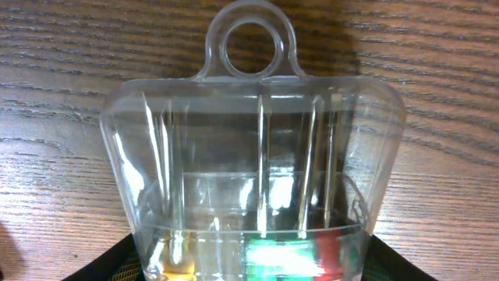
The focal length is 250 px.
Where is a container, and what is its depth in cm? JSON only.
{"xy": [252, 153], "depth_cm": 8.1}
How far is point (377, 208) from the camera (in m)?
0.093
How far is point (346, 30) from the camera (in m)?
0.069
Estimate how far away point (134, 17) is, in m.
0.068
